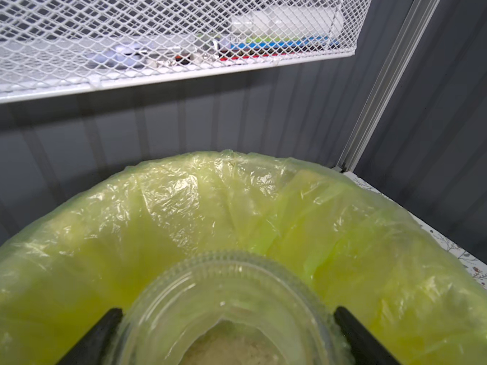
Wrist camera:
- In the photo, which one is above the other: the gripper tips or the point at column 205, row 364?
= the gripper tips
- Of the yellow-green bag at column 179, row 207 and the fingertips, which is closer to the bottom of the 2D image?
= the fingertips
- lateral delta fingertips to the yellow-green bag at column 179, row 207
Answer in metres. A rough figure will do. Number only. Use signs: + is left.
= 0.04
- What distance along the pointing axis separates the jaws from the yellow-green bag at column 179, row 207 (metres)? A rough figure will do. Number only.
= 0.10
